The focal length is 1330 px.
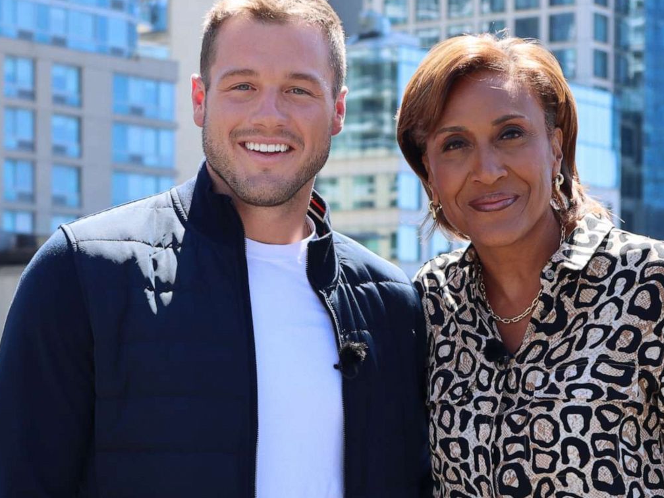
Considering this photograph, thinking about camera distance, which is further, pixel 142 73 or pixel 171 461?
pixel 142 73

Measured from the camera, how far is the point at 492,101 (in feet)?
10.2

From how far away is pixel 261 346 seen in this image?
299 cm

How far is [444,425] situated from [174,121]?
2931 inches

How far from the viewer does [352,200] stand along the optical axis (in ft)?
219

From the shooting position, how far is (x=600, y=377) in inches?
117

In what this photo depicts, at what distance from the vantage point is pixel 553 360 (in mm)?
3045

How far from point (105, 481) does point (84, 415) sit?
148mm

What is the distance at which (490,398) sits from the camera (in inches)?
122

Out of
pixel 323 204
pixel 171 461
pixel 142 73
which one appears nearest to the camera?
pixel 171 461

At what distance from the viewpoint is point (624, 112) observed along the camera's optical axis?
79.0 meters

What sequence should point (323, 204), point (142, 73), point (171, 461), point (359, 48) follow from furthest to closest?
point (142, 73) > point (359, 48) > point (323, 204) > point (171, 461)

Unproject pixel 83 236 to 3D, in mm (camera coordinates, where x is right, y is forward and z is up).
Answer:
(-546, 2936, 27)

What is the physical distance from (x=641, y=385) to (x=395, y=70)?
5980cm

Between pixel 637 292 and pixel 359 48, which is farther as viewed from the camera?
pixel 359 48

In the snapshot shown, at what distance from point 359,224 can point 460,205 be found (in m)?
63.2

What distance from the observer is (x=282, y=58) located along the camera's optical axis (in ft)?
9.99

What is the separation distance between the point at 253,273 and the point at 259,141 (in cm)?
30

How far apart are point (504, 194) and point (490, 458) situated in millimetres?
620

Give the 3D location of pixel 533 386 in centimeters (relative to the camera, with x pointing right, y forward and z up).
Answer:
(46, 303, -32)

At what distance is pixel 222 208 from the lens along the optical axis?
3110 mm

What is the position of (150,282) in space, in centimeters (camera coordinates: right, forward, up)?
(-40, 295, -7)

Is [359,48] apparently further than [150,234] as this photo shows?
Yes
